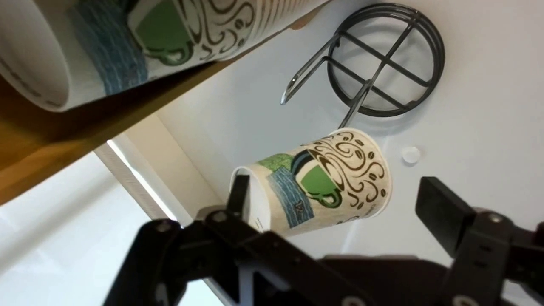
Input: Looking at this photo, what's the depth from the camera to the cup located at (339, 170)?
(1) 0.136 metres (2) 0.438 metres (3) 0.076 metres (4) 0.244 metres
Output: (4) 0.244 metres
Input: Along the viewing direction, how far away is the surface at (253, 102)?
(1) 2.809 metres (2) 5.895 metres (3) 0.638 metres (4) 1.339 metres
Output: (3) 0.638 metres
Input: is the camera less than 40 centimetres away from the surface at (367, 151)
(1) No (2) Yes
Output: (2) Yes
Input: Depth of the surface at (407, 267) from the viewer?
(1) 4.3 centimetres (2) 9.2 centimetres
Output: (2) 9.2 centimetres
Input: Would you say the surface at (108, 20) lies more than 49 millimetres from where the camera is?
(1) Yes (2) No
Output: (1) Yes
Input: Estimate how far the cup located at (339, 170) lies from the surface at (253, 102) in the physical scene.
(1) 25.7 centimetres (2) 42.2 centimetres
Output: (2) 42.2 centimetres
